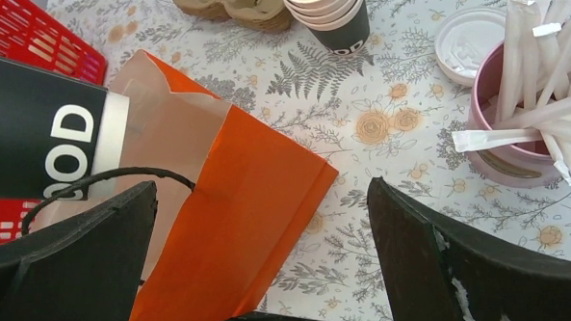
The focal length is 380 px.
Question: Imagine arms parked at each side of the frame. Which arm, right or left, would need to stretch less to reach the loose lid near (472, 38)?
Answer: right

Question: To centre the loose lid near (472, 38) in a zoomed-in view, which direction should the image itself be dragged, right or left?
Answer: left

